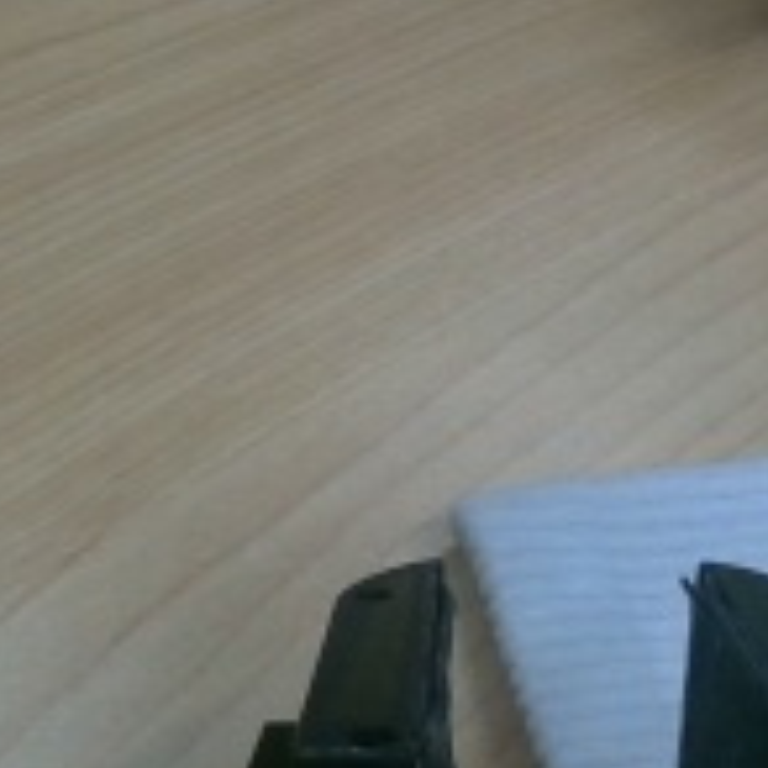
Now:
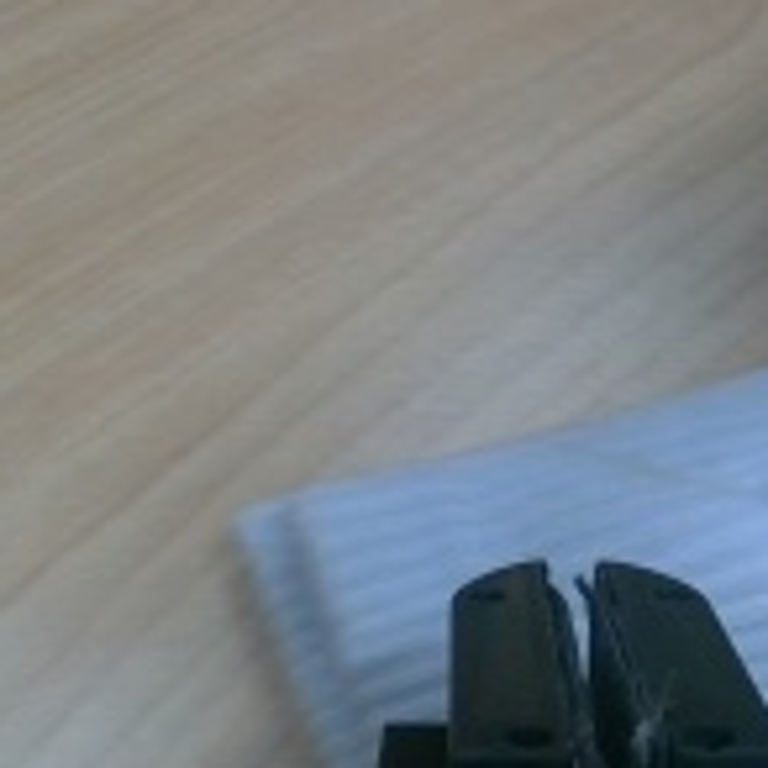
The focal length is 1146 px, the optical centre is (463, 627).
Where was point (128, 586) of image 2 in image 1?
[271, 605]
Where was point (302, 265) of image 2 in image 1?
[438, 309]
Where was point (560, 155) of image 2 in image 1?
[681, 223]
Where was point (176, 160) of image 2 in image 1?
[318, 200]
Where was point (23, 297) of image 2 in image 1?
[171, 319]
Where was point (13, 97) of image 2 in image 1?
[162, 129]
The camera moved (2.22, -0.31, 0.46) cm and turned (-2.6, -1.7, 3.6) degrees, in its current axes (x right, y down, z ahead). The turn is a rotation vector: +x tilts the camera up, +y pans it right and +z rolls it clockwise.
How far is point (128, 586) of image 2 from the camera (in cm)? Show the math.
Same point in image 1: (271, 605)
Lens distortion: small
Corrected for the turn = (271, 605) rotated by (2.6, 1.7, -3.6) degrees = (303, 564)
Shift in x = 303 − 128 = 175 px
Pixels from centre = 303 − 463 = -160 px
Depth = (focal length × move right − pixels from centre × move ahead) / shift = (1146 × 2.22 − (-160) × 0.46) / 175 = (2544.12 − (-73.6)) / 175 = 2617.72 / 175 = 15.0 cm
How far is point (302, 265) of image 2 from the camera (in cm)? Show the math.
Same point in image 1: (438, 309)
Lens distortion: small
Corrected for the turn = (438, 309) rotated by (2.6, 1.7, -3.6) degrees = (450, 254)
Shift in x = 450 − 302 = 148 px
Pixels from centre = 450 − 463 = -13 px
Depth = (focal length × move right − pixels from centre × move ahead) / shift = (1146 × 2.22 − (-13) × 0.46) / 148 = (2544.12 − (-5.98)) / 148 = 2550.1 / 148 = 17.2 cm
